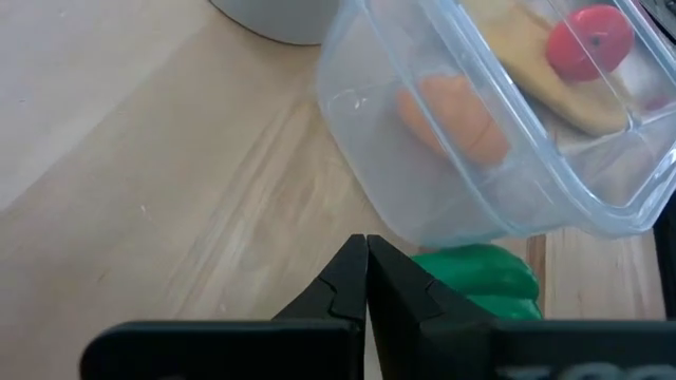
How far is the surface at (213,129) from where the picture was taken? (in cm) A rough figure will do. Leave out the unit.
=> 14
How far into the scene is the surface at (410,206), counting from the camera? (in cm) A rough figure will do. Leave out the unit.
=> 15
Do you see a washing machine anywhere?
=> no
